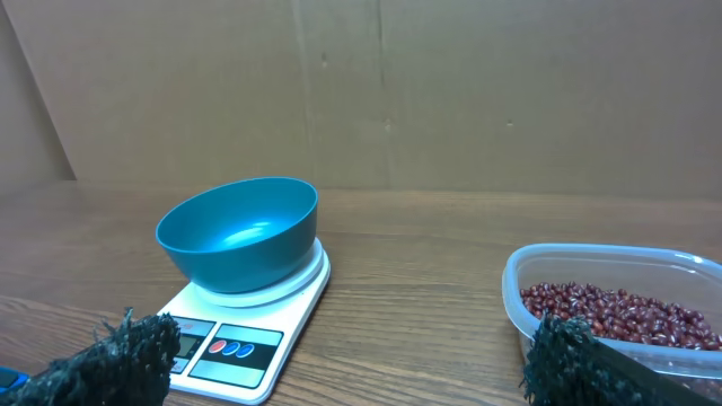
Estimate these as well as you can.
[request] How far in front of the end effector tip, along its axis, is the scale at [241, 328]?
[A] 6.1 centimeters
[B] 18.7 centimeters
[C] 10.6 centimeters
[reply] [B]
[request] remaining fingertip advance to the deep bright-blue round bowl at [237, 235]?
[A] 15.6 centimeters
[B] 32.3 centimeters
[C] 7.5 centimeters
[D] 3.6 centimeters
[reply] [B]
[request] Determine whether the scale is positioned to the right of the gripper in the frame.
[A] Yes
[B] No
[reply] [B]
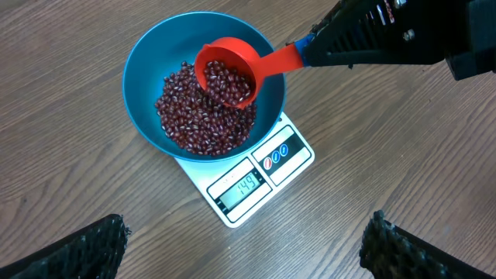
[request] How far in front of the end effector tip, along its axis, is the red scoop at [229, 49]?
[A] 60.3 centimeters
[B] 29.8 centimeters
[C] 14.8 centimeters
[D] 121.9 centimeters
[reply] [C]
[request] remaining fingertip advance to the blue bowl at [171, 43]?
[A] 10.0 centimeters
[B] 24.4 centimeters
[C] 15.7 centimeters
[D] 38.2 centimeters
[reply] [B]
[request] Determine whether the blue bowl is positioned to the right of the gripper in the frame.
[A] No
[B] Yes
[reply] [A]
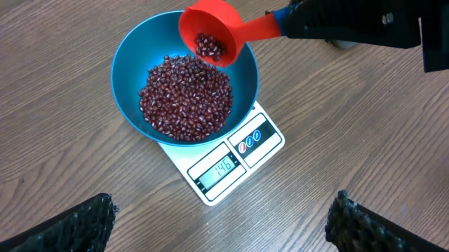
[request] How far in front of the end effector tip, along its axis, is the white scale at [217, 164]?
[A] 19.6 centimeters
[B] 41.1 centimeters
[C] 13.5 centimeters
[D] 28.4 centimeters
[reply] [A]
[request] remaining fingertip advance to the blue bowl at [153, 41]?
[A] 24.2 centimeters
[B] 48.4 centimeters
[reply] [A]
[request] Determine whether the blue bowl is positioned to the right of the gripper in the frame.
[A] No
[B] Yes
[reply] [A]
